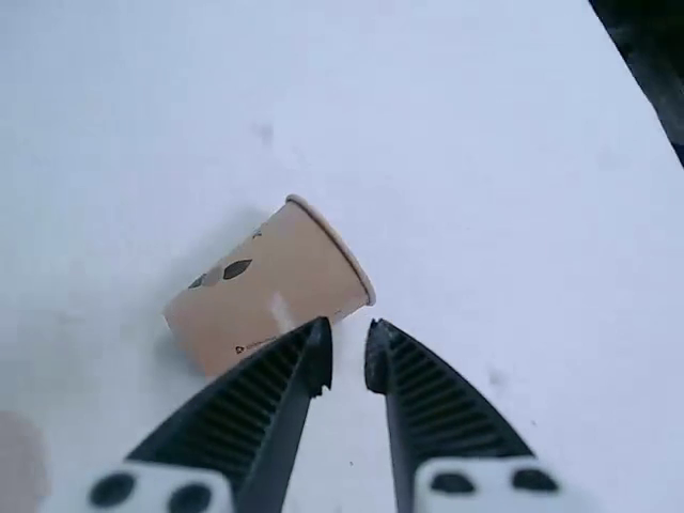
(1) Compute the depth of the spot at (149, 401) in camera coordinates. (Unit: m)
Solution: Close to 0.254 metres.
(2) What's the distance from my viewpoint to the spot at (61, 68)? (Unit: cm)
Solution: Roughly 28.4 centimetres.
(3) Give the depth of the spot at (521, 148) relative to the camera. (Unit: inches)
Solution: 12.7 inches, roughly.
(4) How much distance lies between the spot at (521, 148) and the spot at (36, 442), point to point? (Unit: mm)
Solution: Just about 328 millimetres.
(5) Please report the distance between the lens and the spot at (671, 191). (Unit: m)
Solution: Somewhere near 0.337 metres.
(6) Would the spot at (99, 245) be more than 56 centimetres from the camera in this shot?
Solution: No
